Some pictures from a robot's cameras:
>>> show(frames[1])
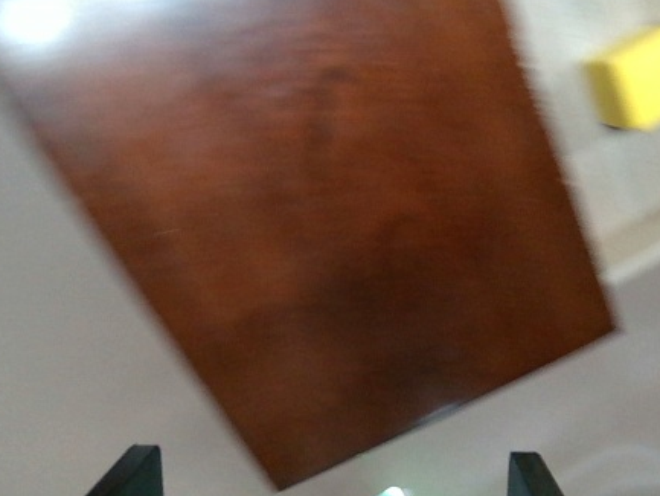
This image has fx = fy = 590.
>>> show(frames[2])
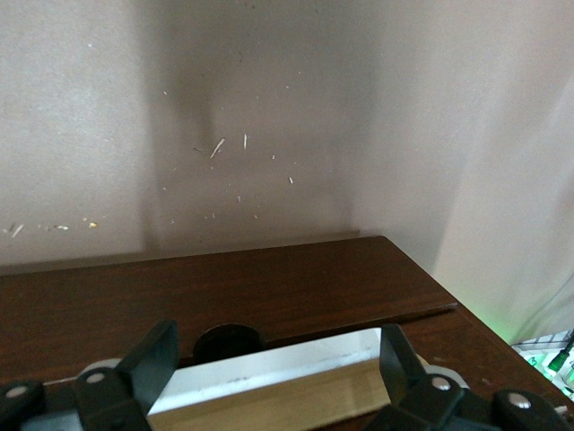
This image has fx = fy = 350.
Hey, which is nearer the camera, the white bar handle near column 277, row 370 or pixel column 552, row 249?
the white bar handle near column 277, row 370
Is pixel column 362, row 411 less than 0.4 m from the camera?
yes
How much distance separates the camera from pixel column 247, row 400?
~0.156 m
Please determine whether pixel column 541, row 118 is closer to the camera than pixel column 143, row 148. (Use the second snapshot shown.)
no
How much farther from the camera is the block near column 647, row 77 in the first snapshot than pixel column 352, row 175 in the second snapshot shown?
0.107 m
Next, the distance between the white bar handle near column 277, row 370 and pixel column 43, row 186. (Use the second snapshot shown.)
~0.193 m
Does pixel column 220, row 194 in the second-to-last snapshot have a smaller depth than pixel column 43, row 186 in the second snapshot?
no
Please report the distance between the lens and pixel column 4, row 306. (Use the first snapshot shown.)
~0.560 m
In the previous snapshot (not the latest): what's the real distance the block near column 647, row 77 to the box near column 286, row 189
~0.274 m
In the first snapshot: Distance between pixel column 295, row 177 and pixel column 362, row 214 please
~0.043 m
